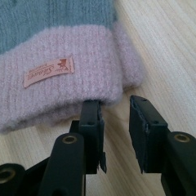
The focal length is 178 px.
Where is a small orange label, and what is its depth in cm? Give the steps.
Position in the image: (48, 72)
Endpoints: (24, 78), (73, 63)
Size in the image = sqrt((73 - 24)^2 + (78 - 63)^2) = 51 px
Physical size ≈ 3.4 cm
Depth = focal length * physical size / size in the image = 178 * 3.4 / 51 = 11.9 cm
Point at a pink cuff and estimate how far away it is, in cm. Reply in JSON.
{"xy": [56, 82], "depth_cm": 11.0}
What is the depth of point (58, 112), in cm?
11.6
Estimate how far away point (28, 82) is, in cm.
11.3
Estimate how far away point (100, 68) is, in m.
0.110
